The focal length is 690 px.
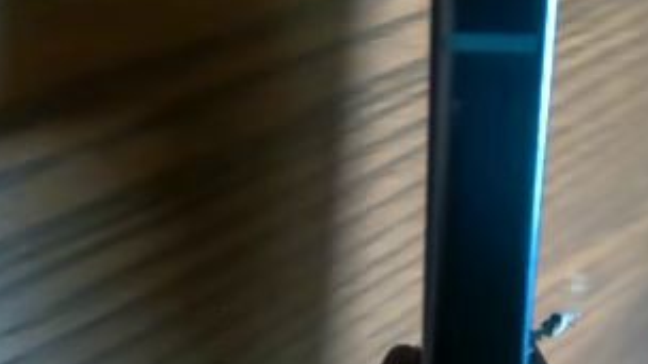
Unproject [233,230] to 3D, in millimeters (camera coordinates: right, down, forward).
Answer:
(-16, 9, 130)

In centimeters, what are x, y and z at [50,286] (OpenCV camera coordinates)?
(-4.0, 1.5, 11.1)

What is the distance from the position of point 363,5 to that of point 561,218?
11.9cm

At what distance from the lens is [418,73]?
14.6 centimetres

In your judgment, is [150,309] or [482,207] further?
[150,309]

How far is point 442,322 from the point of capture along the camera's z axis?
6.4cm

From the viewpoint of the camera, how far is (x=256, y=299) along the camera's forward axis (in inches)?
5.52

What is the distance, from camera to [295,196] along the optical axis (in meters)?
0.136

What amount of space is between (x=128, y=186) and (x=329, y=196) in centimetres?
4.3

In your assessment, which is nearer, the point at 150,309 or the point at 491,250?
the point at 491,250

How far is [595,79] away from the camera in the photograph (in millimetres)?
199

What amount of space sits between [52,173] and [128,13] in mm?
25

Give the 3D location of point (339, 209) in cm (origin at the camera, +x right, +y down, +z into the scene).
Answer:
(0.4, 0.6, 14.6)

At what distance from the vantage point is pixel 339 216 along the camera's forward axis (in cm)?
14.7

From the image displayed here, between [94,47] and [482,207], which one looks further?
[94,47]

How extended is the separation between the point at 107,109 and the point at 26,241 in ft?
0.071

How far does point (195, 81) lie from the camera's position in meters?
0.113

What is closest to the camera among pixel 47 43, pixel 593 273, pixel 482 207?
pixel 482 207

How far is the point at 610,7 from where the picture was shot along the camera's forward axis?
0.622 ft

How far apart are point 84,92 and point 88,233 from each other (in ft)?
0.073

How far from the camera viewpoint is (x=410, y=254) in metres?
0.168

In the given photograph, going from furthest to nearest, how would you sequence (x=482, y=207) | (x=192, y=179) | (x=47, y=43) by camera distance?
(x=192, y=179), (x=47, y=43), (x=482, y=207)
